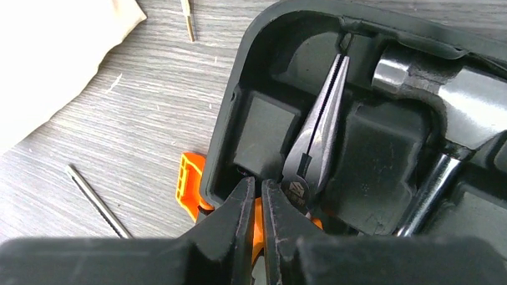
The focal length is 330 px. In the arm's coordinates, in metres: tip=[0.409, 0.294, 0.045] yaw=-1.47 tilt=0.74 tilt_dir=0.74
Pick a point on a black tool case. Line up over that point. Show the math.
Black tool case: pixel (388, 143)
Going straight down, the gripper lands at: (264, 181)
Error right in the picture: about 0.053 m
Error up in the picture: about 0.026 m
Picture right, in the arm's axes = (cos(yaw), sin(yaw)) = (cos(-1.47), sin(-1.47)) = (0.101, -0.995)
Picture up, in the arm's axes = (-sin(yaw), cos(yaw)) = (0.995, 0.101)
Move = error right * picture right + error up * picture up = 0.053 * (0.101, -0.995) + 0.026 * (0.995, 0.101) = (0.031, -0.050) m
Goal = tip + move = (0.409, 0.294) + (0.031, -0.050) = (0.440, 0.244) m
Length of the move = sqrt(0.031^2 + (-0.050)^2) = 0.059 m
Already lined up (within 0.02 m)? 0.059 >= 0.02, so no
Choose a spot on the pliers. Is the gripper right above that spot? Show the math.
Pliers: pixel (306, 165)
Going straight down, the gripper lands at: (264, 181)
Error right in the picture: about 0.021 m
Error up in the picture: about 0.013 m
Picture right, in the arm's axes = (cos(yaw), sin(yaw)) = (cos(-1.47), sin(-1.47)) = (0.101, -0.995)
Picture up, in the arm's axes = (-sin(yaw), cos(yaw)) = (0.995, 0.101)
Move = error right * picture right + error up * picture up = 0.021 * (0.101, -0.995) + 0.013 * (0.995, 0.101) = (0.015, -0.020) m
Goal = tip + move = (0.409, 0.294) + (0.015, -0.020) = (0.424, 0.274) m
Length of the move = sqrt(0.015^2 + (-0.020)^2) = 0.025 m
Lined up (within 0.02 m)? 0.025 >= 0.02, so no
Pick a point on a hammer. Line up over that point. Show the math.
Hammer: pixel (478, 105)
Going straight down, the gripper lands at: (264, 181)
Error right in the picture: about 0.080 m
Error up in the picture: about 0.043 m
Picture right, in the arm's axes = (cos(yaw), sin(yaw)) = (cos(-1.47), sin(-1.47)) = (0.101, -0.995)
Picture up, in the arm's axes = (-sin(yaw), cos(yaw)) = (0.995, 0.101)
Move = error right * picture right + error up * picture up = 0.080 * (0.101, -0.995) + 0.043 * (0.995, 0.101) = (0.051, -0.075) m
Goal = tip + move = (0.409, 0.294) + (0.051, -0.075) = (0.460, 0.219) m
Length of the move = sqrt(0.051^2 + (-0.075)^2) = 0.091 m
Already lined up (within 0.02 m)? 0.091 >= 0.02, so no
